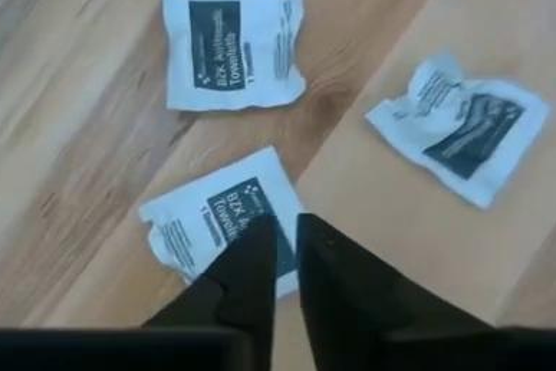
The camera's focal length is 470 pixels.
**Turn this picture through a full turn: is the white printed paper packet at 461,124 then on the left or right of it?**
right

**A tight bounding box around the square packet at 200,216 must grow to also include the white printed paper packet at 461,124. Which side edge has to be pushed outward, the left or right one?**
right

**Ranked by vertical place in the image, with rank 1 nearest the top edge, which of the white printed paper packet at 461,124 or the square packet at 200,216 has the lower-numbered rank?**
the white printed paper packet

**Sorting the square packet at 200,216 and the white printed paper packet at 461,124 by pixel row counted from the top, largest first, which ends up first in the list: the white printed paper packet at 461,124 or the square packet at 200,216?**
the square packet

